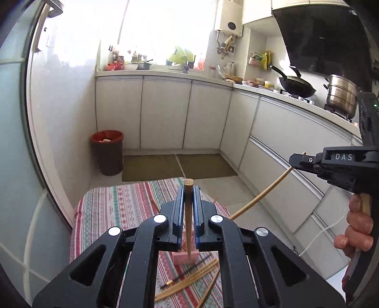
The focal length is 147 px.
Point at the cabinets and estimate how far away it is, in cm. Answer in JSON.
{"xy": [166, 114], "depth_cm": 121.6}
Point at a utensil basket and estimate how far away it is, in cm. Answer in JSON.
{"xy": [183, 258], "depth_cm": 32.3}
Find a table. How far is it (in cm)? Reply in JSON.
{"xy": [113, 208], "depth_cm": 49.7}
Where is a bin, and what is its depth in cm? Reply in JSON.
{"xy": [107, 155], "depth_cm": 95.4}
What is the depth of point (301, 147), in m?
0.640
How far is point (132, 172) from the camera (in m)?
1.136
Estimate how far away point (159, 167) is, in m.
1.268
